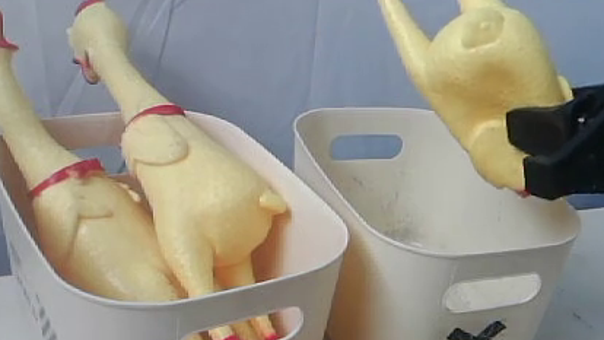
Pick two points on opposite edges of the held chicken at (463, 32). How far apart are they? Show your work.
Real size ≈ 7.2 cm
Edge pixels: (409, 72), (504, 3)
Size in pixels = √((504 − 409)² + (72 − 3)²) = 117 px
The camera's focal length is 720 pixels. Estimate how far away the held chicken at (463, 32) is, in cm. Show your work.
Depth = focal length × real size ÷ size in pixels = 720 × 7.2 ÷ 117 = 44.3 cm
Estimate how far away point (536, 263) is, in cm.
50.1
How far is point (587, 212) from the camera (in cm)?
89.2
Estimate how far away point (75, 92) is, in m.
0.686
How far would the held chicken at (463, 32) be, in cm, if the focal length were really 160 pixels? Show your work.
Depth = focal length × real size ÷ size in pixels = 160 × 7.2 ÷ 117 = 9.8 cm
